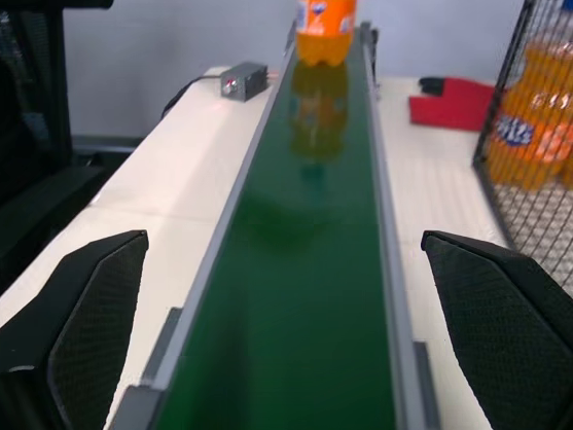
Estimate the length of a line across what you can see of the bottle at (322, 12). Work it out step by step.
Real span: about 6.1 cm
Edges: (297, 10), (354, 15)
Apparent span = sqrt((354 - 297)^2 + (15 - 10)^2) = 57 px
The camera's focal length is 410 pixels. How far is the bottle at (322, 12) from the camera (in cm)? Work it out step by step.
Depth = focal length * real span / apparent span = 410 * 6.1 / 57 = 43.9 cm
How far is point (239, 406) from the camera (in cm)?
13.7
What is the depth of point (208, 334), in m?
0.162
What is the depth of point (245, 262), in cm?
19.1
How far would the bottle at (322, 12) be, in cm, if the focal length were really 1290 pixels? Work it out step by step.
Depth = focal length * real span / apparent span = 1290 * 6.1 / 57 = 138.1 cm
